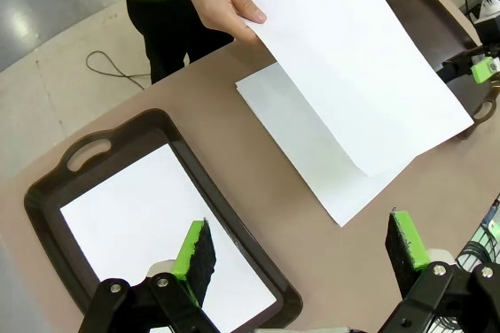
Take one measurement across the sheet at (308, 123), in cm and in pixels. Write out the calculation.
Actual span ≈ 30.4 cm
Edge pixels: (259, 72), (377, 194)
Span in the image = √((377 − 259)² + (194 − 72)²) = 170 px
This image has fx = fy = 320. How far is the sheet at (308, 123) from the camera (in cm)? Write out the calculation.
Depth = focal length × actual span ÷ span in the image = 320 × 30.4 ÷ 170 = 57.2 cm
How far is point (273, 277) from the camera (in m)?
0.44
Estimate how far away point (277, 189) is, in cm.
50.5
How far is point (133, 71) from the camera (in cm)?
145.7
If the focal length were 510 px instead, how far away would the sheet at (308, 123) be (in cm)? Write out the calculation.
Depth = focal length × actual span ÷ span in the image = 510 × 30.4 ÷ 170 = 91.2 cm
